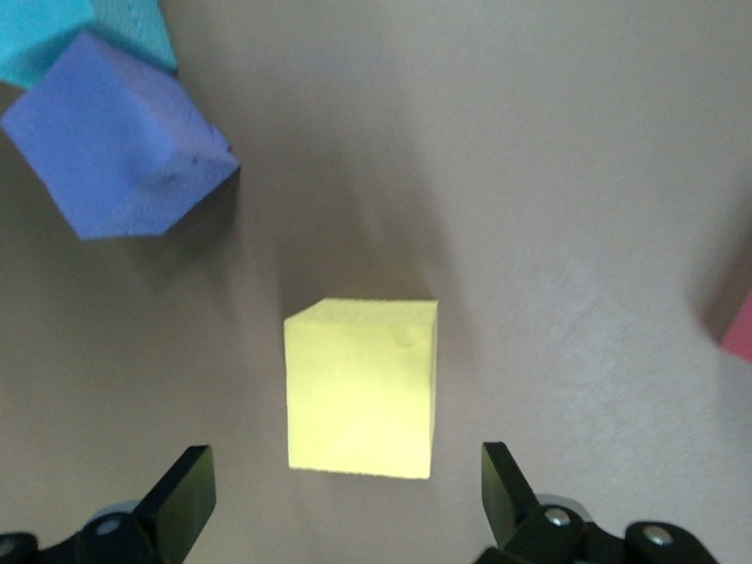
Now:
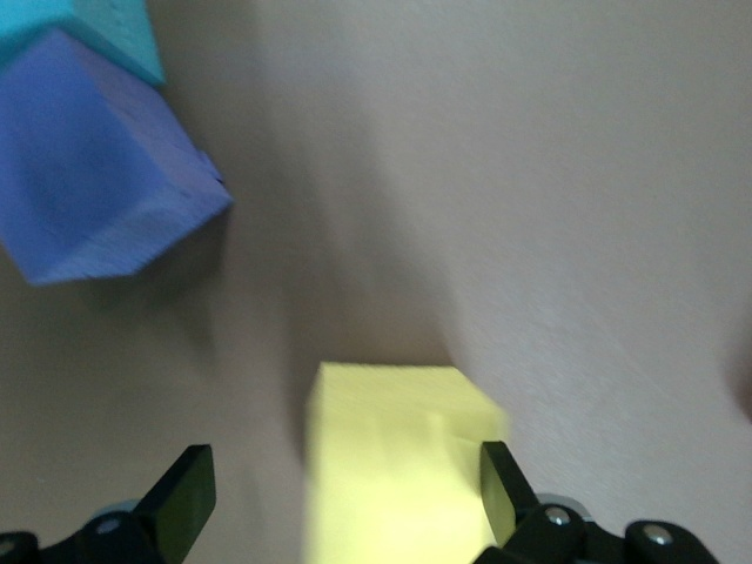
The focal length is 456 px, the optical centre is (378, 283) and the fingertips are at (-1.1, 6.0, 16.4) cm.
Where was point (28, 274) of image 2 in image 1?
[80, 232]
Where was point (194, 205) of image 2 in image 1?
[205, 170]
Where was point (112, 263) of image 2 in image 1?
[143, 223]
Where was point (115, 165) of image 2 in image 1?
[135, 139]
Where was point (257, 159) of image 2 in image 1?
[259, 128]
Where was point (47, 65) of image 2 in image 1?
[77, 61]
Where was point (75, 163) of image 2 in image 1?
[105, 141]
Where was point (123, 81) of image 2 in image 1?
[142, 69]
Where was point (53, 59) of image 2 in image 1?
[82, 56]
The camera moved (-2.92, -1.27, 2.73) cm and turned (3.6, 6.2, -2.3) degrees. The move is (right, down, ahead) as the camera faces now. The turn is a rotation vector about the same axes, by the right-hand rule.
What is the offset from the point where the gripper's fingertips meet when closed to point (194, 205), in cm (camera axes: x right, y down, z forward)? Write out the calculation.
Match in image 1: (205, 170)
Lens distortion: small
Corrected for the turn = (205, 170) rotated by (-3.6, -6.2, 2.3) degrees = (153, 187)
Parallax in x = 153 - 194 = -41 px
Pixels from centre = 153 - 378 = -225 px
Depth = (focal length × move right - pixels from centre × move ahead) / parallax = (456 × (-2.92) - (-225) × 2.73) / (-41) = (-1331.52 - (-614.25)) / (-41) = -717.27 / (-41) = 17.5 cm
Right of the camera = (x - centre x) × depth / focal length = (194 - 378) × 17.5 / 456 = -7.1 cm
Down from the camera = (y - centre y) × depth / focal length = (205 - 283) × 17.5 / 456 = -3.0 cm
From the fingertips = (right, down, depth) - fingertips = (-7.1, -3.0, 17.5) - (-1.1, 6.0, 16.4) = (-6.0, -9.0, 1.1) cm
Between the fingers? no
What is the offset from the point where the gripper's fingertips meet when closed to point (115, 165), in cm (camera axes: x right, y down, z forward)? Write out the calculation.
Match in image 1: (135, 139)
Lens distortion: small
Corrected for the turn = (135, 139) rotated by (-3.6, -6.2, 2.3) degrees = (79, 151)
Parallax in x = 79 - 115 = -36 px
Pixels from centre = 79 - 378 = -299 px
Depth = (focal length × move right - pixels from centre × move ahead) / parallax = (456 × (-2.92) - (-299) × 2.73) / (-36) = (-1331.52 - (-816.27)) / (-36) = -515.25 / (-36) = 14.3 cm
Right of the camera = (x - centre x) × depth / focal length = (115 - 378) × 14.3 / 456 = -8.2 cm
Down from the camera = (y - centre y) × depth / focal length = (165 - 283) × 14.3 / 456 = -3.7 cm
From the fingertips = (right, down, depth) - fingertips = (-8.2, -3.7, 14.3) - (-1.1, 6.0, 16.4) = (-7.1, -9.7, -2.1) cm
Between the fingers? no
